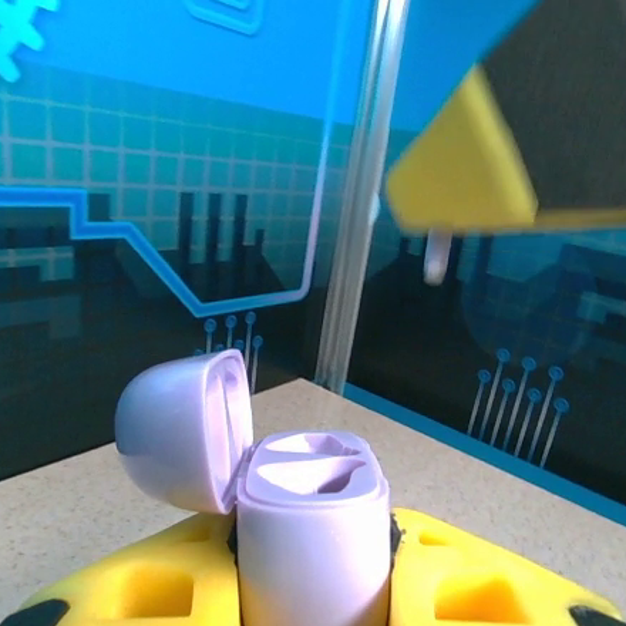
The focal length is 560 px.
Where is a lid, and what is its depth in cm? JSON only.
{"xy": [184, 413], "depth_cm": 6.6}
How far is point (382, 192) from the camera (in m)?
0.846
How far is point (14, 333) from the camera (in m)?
0.537
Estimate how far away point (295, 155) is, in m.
0.754
